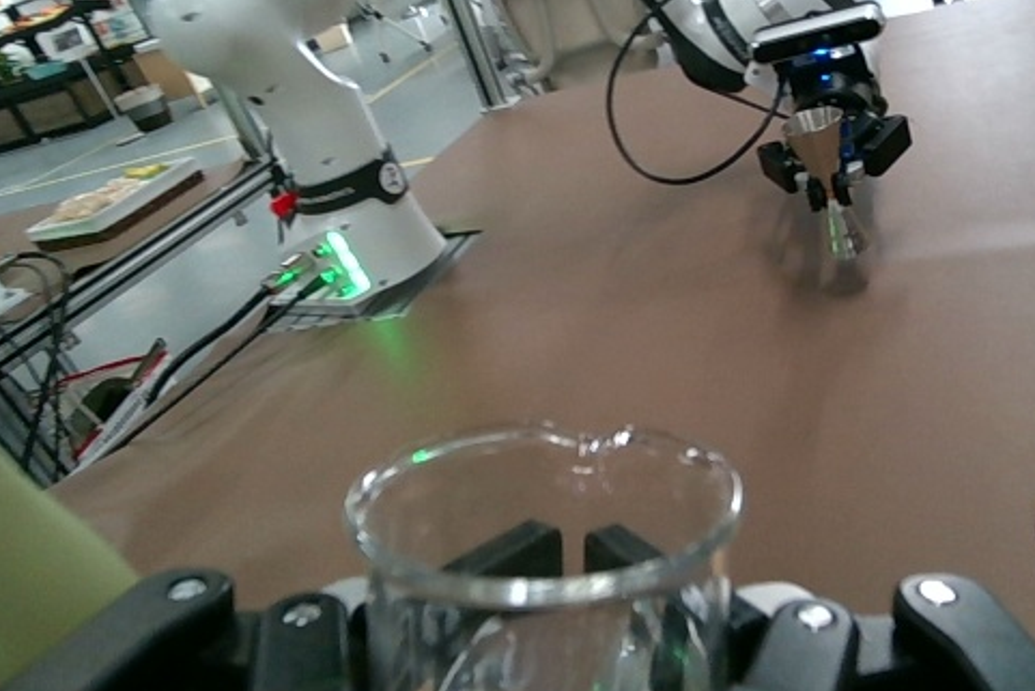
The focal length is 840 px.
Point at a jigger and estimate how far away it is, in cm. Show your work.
Position in the image: (812, 130)
Opposite edges: (810, 108), (838, 258)
Size in pixels = √((838 - 810)² + (258 - 108)²) = 153 px
True size ≈ 13.2 cm
Depth = focal length · true size / size in pixels = 840 · 13.2 / 153 = 72.5 cm
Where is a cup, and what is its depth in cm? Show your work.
Position in the image: (549, 599)
Opposite edges: (371, 587), (730, 587)
Size in pixels = 730 - 371 = 359 px
True size ≈ 4.7 cm
Depth = focal length · true size / size in pixels = 840 · 4.7 / 359 = 11.0 cm
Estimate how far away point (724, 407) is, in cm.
61.0
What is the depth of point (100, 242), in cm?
162.5
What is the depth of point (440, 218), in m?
1.154
